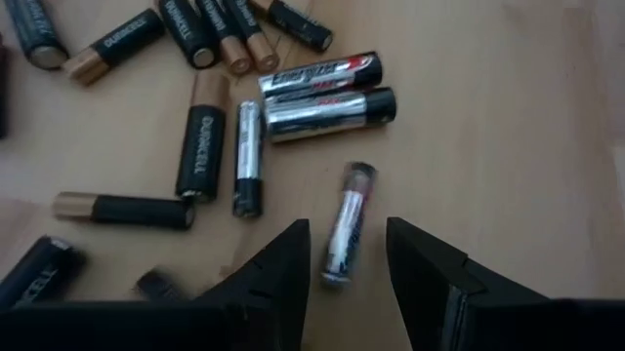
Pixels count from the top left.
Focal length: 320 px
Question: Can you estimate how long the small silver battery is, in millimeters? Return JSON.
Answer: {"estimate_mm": 45}

